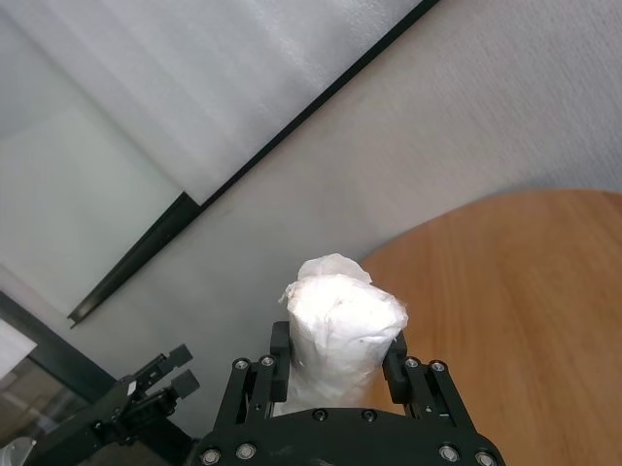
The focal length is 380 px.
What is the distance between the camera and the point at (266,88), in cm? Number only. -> 53.4
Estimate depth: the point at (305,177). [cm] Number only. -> 63.6
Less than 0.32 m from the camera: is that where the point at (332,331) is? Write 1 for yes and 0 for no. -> 1
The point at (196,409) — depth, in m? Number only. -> 1.776
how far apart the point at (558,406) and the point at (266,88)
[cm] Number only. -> 48.2
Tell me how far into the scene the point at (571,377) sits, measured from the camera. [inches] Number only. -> 10.3
